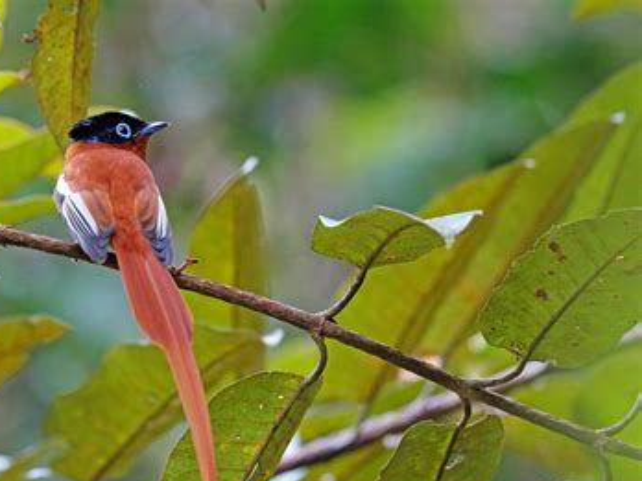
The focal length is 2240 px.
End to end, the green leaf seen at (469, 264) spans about 0.22m.
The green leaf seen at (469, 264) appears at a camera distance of 1.28m.
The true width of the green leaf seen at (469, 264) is 0.06m.
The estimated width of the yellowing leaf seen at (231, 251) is 0.04m.
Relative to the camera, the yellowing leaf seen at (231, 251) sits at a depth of 1.27m.
